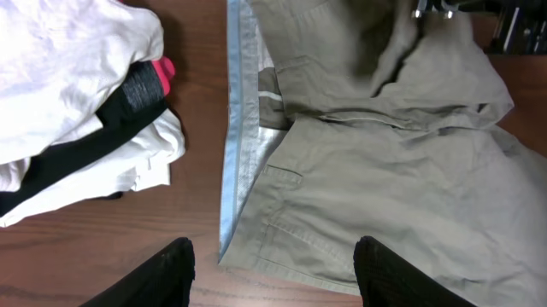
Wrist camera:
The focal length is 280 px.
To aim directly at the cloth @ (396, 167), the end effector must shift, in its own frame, down.
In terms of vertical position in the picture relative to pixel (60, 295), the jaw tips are further up.
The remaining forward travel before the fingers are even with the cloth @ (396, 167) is 0.267 metres.
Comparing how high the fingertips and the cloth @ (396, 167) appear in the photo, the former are lower.
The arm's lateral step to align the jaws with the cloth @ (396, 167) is 0.167 metres right.
